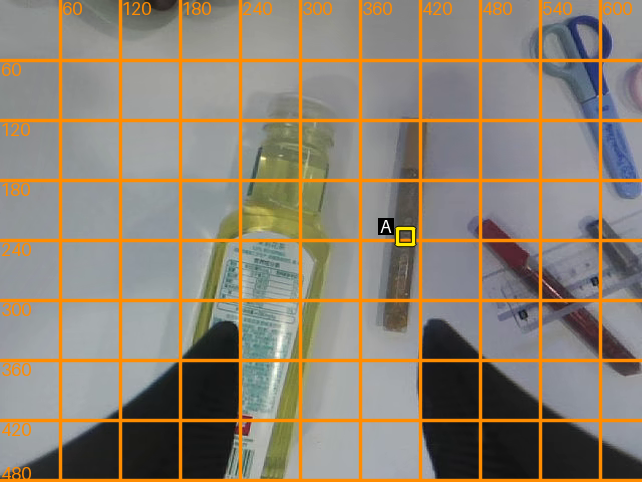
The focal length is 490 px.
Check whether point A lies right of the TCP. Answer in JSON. {"result": true}
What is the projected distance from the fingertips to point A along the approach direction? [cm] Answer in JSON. {"result_cm": 17.4}
